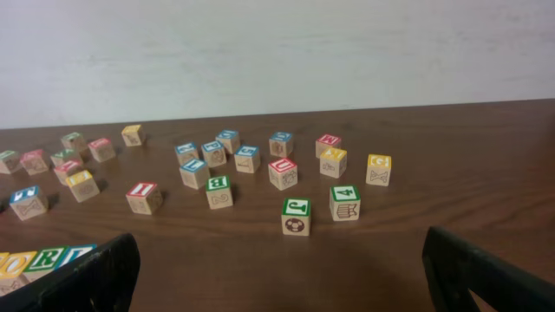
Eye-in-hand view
Q: If you cut the photo in half but wanted to keep the yellow-faced cube near (378,172), which half would you keep, right or left?
A: right
Q: To pass between the yellow-faced cube near (378,172) and the red-faced cube near (145,200) without going around either, which side of the red-faced cube near (145,200) should the fingers skim past, left or right?
A: right
